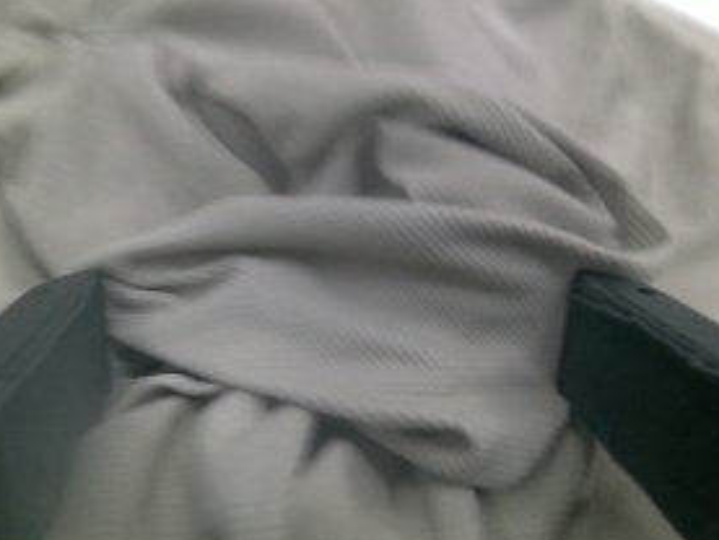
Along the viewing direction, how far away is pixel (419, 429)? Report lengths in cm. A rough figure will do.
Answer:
9
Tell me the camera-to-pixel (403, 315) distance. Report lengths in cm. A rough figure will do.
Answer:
9
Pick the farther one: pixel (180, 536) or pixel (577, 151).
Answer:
pixel (577, 151)
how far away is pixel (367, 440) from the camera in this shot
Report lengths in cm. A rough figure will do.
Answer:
9
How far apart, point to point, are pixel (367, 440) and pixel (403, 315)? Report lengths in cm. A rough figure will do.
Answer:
2
